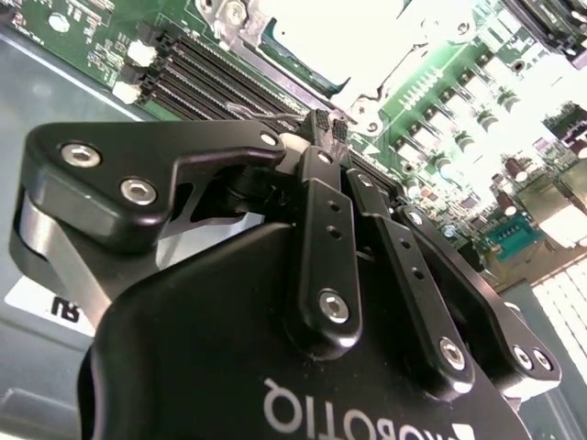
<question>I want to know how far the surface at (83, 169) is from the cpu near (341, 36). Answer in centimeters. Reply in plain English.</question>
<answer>The vector from the surface at (83, 169) to the cpu near (341, 36) has a length of 12.1 centimeters.</answer>
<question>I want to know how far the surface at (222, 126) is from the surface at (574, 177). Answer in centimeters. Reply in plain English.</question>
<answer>The vector from the surface at (222, 126) to the surface at (574, 177) has a length of 17.9 centimeters.</answer>
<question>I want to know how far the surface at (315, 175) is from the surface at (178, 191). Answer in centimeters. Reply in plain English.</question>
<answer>The vector from the surface at (315, 175) to the surface at (178, 191) has a length of 4.3 centimeters.</answer>
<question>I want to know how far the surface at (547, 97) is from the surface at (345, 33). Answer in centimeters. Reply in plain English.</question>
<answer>The vector from the surface at (547, 97) to the surface at (345, 33) has a length of 10.0 centimeters.</answer>
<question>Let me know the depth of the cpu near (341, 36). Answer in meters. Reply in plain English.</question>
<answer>The depth of the cpu near (341, 36) is 0.151 meters.</answer>
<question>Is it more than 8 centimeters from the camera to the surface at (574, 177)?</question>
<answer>yes</answer>
